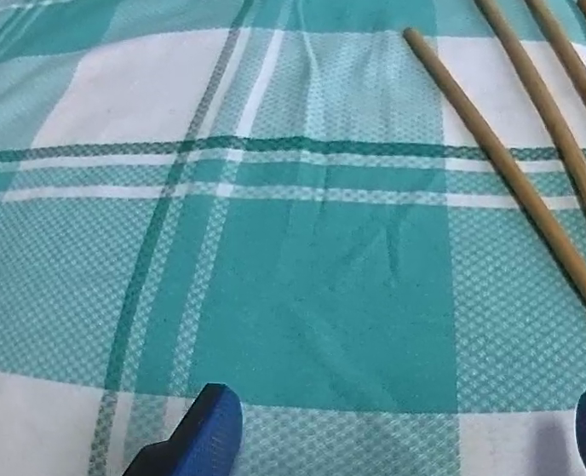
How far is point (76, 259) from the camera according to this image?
0.556 ft

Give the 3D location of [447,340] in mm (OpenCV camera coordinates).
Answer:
(41, 28, 136)

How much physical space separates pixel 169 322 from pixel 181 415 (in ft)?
0.095

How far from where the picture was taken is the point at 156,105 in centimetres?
21.2

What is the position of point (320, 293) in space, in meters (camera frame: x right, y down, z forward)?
(0.008, 0.016, 0.150)

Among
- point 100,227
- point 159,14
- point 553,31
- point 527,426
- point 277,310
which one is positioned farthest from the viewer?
point 159,14

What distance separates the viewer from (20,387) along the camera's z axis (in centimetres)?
14.3

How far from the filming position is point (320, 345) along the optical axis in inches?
5.52

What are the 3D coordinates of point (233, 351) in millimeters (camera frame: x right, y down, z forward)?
(-17, 31, 142)

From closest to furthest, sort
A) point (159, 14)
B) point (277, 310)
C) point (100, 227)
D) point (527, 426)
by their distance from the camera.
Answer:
point (527, 426) < point (277, 310) < point (100, 227) < point (159, 14)

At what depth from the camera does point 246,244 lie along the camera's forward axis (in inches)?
6.44

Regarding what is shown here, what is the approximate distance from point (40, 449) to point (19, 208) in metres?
0.098

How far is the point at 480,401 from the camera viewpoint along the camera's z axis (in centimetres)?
12.4

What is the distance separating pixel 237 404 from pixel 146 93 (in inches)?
5.88

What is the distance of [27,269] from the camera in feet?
0.557

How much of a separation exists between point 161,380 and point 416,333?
0.235ft

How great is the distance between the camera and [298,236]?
163 mm

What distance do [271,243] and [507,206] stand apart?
0.077 meters

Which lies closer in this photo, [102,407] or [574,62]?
[102,407]

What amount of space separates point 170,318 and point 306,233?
4.9 cm

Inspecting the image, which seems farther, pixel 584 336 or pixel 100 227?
pixel 100 227

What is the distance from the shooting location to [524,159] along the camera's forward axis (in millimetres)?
171

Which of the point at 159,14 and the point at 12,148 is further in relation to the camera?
the point at 159,14
